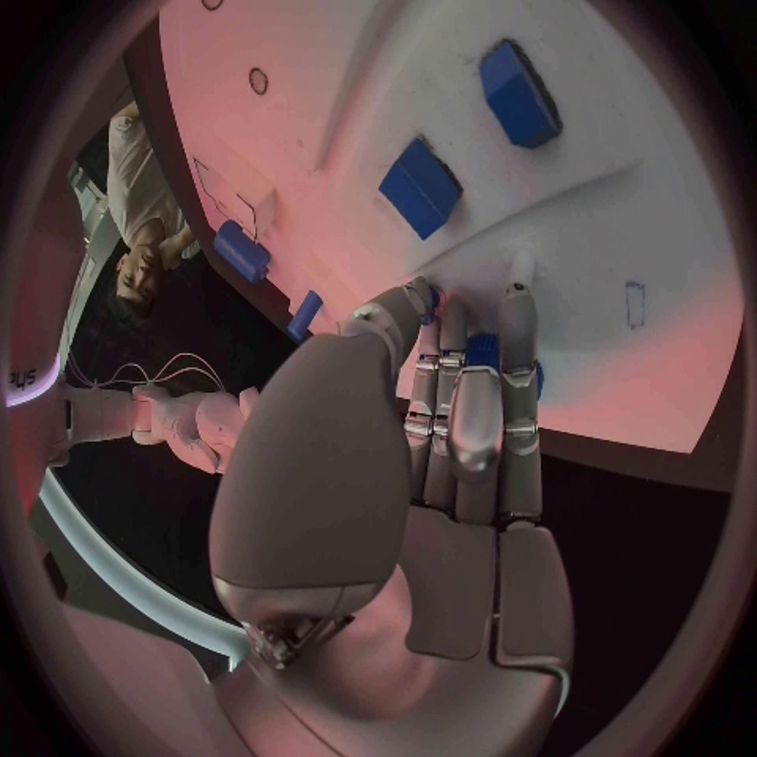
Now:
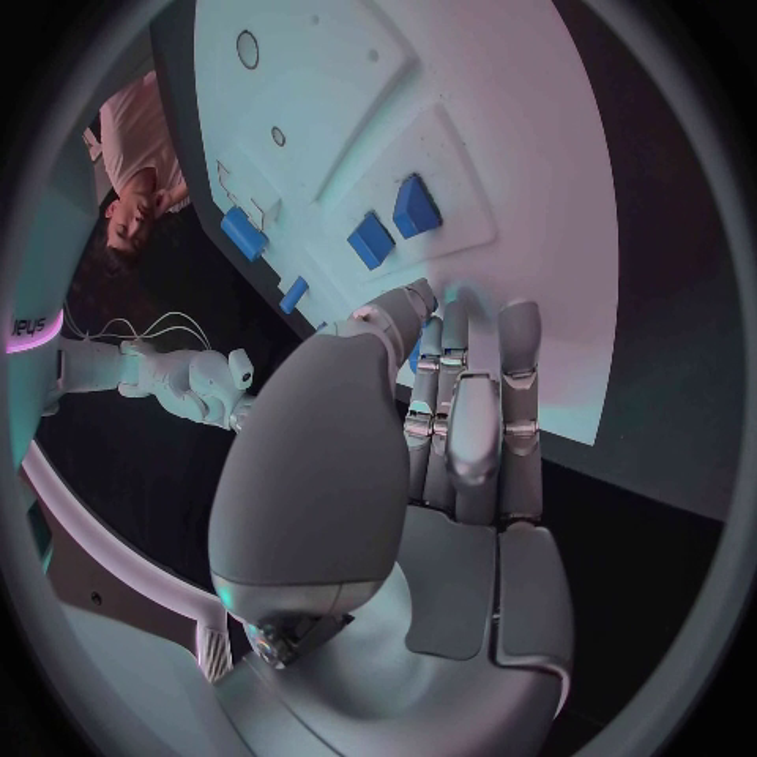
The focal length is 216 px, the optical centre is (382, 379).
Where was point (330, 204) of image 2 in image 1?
[342, 165]
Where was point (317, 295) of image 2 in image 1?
[334, 312]
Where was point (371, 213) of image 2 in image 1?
[416, 142]
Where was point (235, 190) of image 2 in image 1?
[220, 192]
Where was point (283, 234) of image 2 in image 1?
[285, 241]
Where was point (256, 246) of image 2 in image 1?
[255, 264]
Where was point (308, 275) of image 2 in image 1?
[320, 287]
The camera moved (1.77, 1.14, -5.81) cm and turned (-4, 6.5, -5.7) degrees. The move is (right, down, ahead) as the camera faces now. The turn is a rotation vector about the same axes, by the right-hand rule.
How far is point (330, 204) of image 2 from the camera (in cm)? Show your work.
Same point in image 1: (342, 165)
Lens distortion: too large to triangulate
Depth ≈ 13.2 cm
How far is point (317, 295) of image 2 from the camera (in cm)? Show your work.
Same point in image 1: (334, 312)
Lens distortion: too large to triangulate
Depth ≈ 24.5 cm
